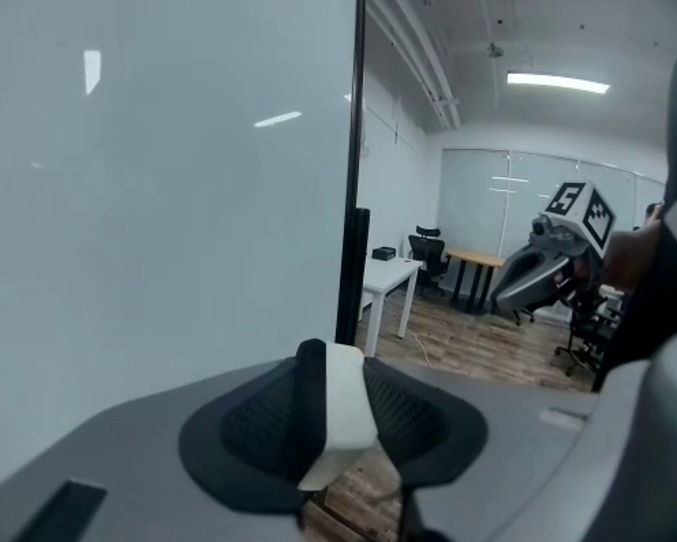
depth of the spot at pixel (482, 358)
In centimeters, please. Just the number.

171.6

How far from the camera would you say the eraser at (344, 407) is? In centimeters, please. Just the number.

8.7

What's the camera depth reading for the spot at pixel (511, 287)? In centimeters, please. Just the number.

21.8

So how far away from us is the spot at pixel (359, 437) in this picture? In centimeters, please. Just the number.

7.8

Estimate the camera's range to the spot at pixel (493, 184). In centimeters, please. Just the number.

267.4

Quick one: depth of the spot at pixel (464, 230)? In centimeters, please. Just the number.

300.1

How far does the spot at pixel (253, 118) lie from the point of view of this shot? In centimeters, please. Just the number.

11.6

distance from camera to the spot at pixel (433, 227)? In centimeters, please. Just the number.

318.8

